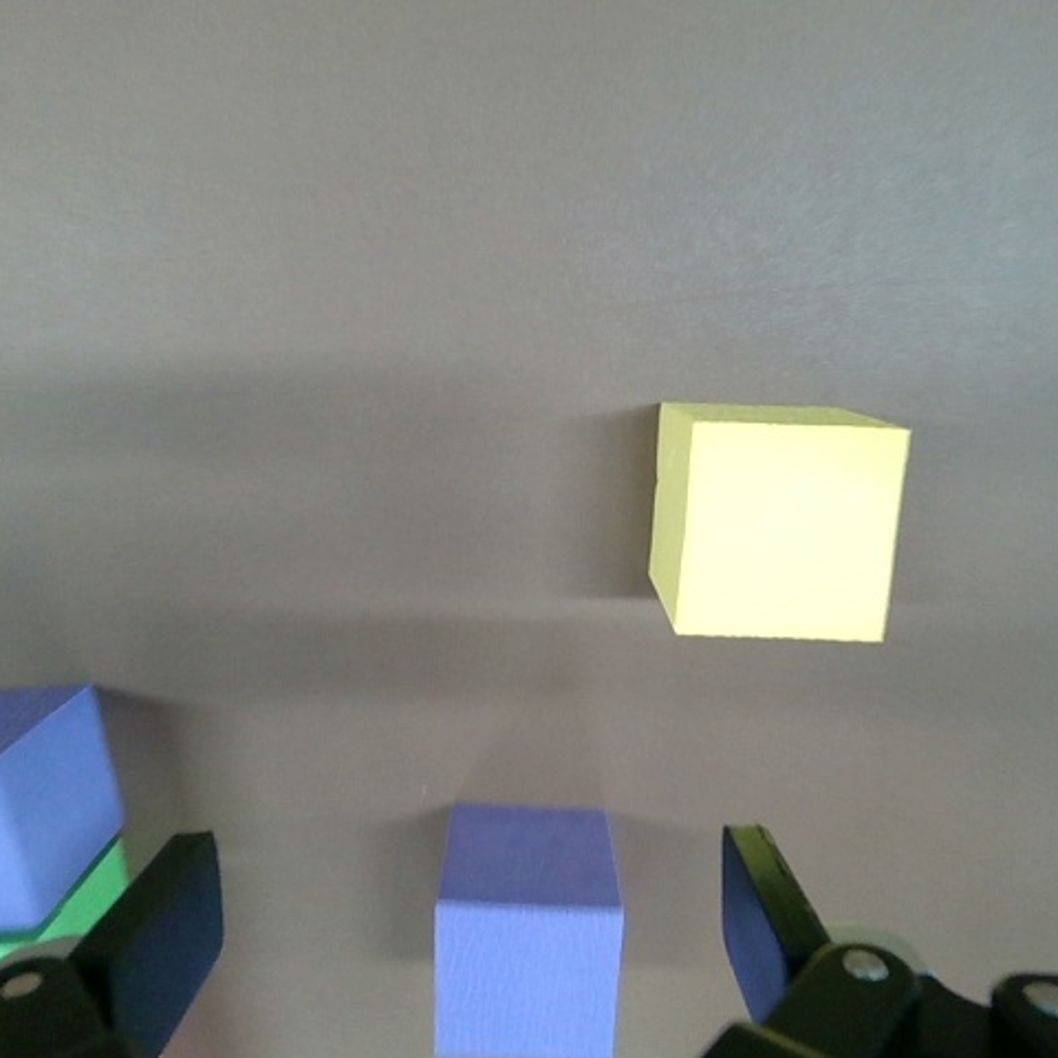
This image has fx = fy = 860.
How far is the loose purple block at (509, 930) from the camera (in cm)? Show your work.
Physical size: about 6.1 cm
Edges: (435, 930), (622, 930)
Apparent size = 622 - 435 = 187 px
Distance from the camera = focal length * physical size / apparent size = 860 * 6.1 / 187 = 28.1 cm
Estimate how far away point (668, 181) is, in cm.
27.6
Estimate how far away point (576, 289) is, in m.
0.283
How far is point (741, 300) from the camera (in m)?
0.284
